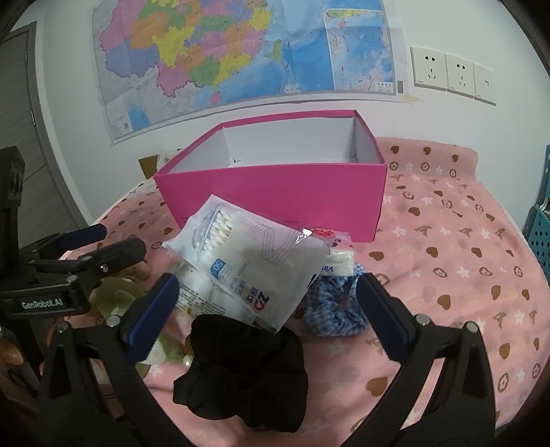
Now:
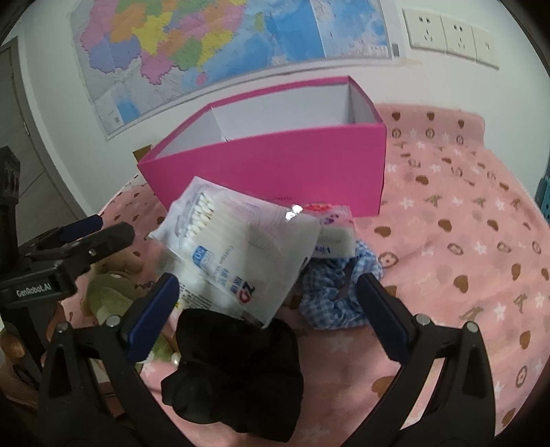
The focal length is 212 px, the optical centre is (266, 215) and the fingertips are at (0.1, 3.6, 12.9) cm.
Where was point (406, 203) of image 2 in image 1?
[398, 232]
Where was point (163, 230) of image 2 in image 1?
[179, 242]
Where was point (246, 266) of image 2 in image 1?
[262, 279]
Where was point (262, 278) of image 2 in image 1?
[275, 289]
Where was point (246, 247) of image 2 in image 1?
[262, 262]
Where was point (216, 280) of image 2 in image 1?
[233, 290]
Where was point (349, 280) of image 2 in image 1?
[347, 295]
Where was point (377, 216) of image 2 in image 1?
[371, 242]
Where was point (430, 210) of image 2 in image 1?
[419, 238]
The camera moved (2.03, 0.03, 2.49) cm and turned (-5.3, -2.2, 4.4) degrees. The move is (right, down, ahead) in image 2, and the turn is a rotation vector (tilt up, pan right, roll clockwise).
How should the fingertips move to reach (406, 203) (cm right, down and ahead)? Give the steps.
Match in image 1: (398, 232)
Lens distortion: too large to triangulate
Depth ≈ 20.7 cm
Right of the camera ≈ 16.2 cm
Down from the camera ≈ -1.4 cm
Offset = (right, down, depth) − fingertips = (16.2, -1.4, 20.7) − (0.1, 3.6, 12.9) = (16.1, -5.0, 7.8) cm
Between the fingers? no
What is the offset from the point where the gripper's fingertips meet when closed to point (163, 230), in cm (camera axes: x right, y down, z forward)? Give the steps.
Match in image 1: (179, 242)
Lens distortion: too large to triangulate
Depth ≈ 19.9 cm
Right of the camera ≈ -10.5 cm
Down from the camera ≈ 1.5 cm
Offset = (right, down, depth) − fingertips = (-10.5, 1.5, 19.9) − (0.1, 3.6, 12.9) = (-10.6, -2.1, 7.0) cm
Between the fingers? no
